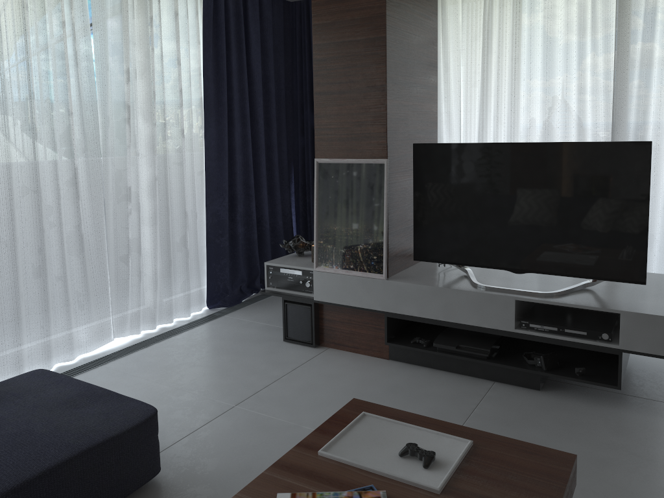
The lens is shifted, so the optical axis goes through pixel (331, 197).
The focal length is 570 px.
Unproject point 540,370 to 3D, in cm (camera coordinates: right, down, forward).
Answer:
(107, 88, 293)

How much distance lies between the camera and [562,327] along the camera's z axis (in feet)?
9.31

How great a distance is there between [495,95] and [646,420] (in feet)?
8.35

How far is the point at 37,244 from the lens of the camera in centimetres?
326

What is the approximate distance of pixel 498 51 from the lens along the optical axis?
4372mm

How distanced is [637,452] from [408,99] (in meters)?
2.17

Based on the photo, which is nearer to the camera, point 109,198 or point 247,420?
point 247,420

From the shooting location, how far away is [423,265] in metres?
3.68

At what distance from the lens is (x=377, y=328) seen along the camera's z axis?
136 inches

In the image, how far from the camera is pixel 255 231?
4854mm

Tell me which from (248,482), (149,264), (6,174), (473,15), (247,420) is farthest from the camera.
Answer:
(473,15)

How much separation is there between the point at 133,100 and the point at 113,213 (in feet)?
2.49

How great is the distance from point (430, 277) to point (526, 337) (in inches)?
25.5

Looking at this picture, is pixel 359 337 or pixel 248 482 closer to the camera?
pixel 248 482

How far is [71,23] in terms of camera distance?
3.38 meters

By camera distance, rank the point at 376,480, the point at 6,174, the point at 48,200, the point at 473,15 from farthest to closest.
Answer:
the point at 473,15 > the point at 48,200 > the point at 6,174 > the point at 376,480

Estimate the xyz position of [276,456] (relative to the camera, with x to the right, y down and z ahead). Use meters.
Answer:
(-0.23, 1.10, 2.42)

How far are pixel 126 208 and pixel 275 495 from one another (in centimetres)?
257

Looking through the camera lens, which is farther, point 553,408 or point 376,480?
point 553,408

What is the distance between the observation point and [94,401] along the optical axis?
232cm

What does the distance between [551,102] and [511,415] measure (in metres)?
2.40

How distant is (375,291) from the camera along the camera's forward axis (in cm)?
337

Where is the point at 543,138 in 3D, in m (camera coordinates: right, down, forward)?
(1.57, -0.44, 4.25)
